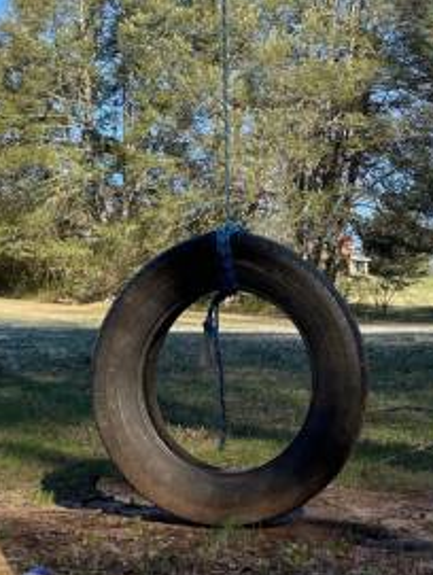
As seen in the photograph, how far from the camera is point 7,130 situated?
34.2m

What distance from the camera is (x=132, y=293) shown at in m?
5.31

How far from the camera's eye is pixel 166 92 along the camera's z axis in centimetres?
3010

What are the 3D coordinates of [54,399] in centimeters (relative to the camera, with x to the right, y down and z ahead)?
(-137, 94, 956)

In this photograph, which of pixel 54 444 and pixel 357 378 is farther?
pixel 54 444

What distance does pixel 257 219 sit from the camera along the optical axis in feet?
97.5

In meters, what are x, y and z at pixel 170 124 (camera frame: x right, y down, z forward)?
(-1.24, -4.45, 30.54)

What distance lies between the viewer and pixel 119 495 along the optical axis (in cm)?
604

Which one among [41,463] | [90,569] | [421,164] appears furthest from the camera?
[421,164]

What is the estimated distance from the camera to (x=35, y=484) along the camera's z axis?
6.22 meters

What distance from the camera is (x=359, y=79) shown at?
29.4 metres

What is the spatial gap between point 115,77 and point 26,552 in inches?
1153

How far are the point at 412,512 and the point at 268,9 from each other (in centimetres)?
2540

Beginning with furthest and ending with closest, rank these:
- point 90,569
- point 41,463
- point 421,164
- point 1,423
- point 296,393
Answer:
1. point 421,164
2. point 296,393
3. point 1,423
4. point 41,463
5. point 90,569

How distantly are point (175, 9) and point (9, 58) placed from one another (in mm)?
7264

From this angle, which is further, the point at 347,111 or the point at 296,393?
the point at 347,111

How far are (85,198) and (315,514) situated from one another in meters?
27.8

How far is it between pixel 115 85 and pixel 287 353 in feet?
66.4

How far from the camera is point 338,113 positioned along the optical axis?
99.8 feet

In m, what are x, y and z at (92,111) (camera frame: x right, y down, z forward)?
(-3.68, -5.23, 33.28)

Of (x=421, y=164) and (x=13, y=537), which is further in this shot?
(x=421, y=164)

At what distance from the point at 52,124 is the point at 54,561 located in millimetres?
29767

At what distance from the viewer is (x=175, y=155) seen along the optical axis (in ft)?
102
